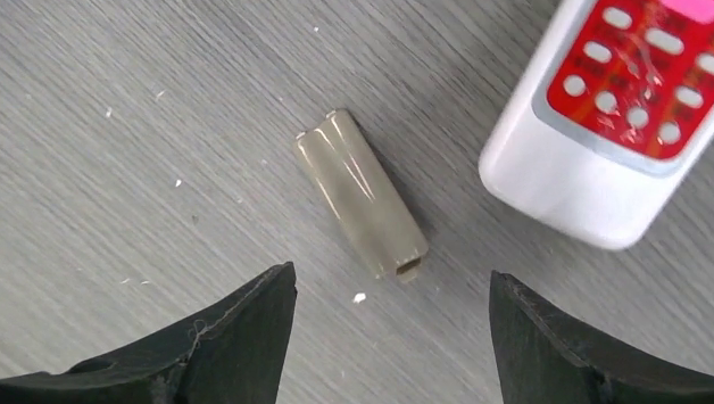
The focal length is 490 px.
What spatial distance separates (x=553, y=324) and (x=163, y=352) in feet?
0.23

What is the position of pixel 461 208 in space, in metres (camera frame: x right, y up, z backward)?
(0.036, -0.002, -0.166)

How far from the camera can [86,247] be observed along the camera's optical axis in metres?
0.21

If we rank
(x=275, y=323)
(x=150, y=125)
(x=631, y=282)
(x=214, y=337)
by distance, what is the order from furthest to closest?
(x=150, y=125)
(x=631, y=282)
(x=275, y=323)
(x=214, y=337)

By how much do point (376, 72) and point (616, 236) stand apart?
0.09 m

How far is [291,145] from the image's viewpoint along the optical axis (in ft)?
0.57

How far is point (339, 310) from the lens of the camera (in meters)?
0.19

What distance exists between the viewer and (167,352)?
0.08m

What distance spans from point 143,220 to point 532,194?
0.486 ft

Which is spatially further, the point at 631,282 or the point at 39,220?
the point at 39,220

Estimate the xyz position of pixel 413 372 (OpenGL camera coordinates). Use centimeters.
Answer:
(2.3, -6.8, -19.3)

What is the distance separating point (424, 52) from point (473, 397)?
13.2 centimetres

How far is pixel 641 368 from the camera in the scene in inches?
2.74

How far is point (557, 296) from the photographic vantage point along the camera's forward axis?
6.59 inches

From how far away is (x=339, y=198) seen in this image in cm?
17.3

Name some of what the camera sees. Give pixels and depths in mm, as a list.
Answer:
- red-and-white remote [659, 74]: 123 mm

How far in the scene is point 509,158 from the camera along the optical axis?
0.14 metres

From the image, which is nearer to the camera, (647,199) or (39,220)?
(647,199)
